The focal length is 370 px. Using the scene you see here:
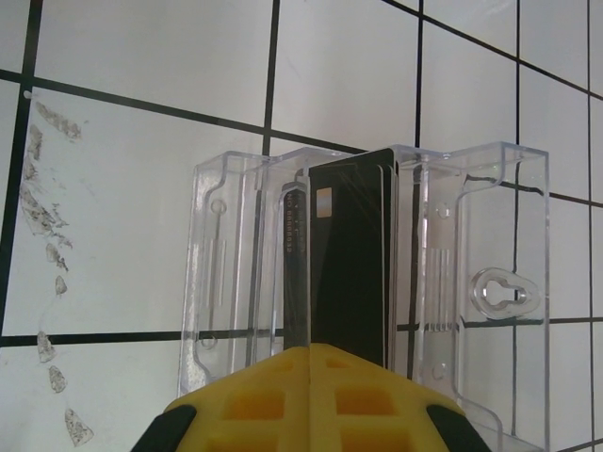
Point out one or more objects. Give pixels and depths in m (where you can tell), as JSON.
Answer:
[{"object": "clear plastic box", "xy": [471, 235]}, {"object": "black card", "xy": [349, 254], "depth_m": 0.132}]

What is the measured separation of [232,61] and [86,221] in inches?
3.94

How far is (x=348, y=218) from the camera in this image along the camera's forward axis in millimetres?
134

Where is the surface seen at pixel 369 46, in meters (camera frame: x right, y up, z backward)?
(0.041, 0.109, -0.219)

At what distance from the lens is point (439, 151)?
0.241 meters

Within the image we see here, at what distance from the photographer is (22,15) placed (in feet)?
0.469

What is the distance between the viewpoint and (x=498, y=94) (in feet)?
0.890

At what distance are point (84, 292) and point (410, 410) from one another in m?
0.136

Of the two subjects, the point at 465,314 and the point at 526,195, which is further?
the point at 526,195

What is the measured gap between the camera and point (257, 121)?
0.606ft

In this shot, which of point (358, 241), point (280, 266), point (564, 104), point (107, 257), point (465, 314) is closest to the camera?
point (358, 241)

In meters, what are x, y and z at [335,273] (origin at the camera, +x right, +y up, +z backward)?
(0.013, -0.016, -0.135)

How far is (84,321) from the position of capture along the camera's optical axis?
0.483ft

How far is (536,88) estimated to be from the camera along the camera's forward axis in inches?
11.53

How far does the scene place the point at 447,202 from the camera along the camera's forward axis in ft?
0.795

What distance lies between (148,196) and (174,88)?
5.1cm

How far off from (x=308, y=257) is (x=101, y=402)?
0.102 meters

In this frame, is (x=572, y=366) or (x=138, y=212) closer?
(x=138, y=212)
